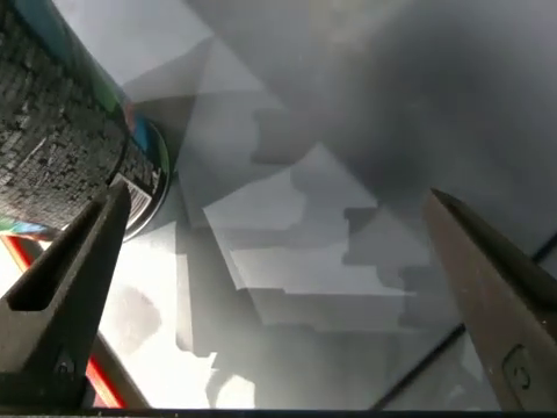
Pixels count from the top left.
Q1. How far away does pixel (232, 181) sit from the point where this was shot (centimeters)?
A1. 16.8 cm

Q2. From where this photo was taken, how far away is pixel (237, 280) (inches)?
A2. 6.2 in

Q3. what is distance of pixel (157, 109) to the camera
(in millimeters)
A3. 177 mm

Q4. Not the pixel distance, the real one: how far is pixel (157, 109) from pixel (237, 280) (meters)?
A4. 0.090 m

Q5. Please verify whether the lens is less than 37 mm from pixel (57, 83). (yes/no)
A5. no

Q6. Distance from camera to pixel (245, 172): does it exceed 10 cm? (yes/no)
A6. yes

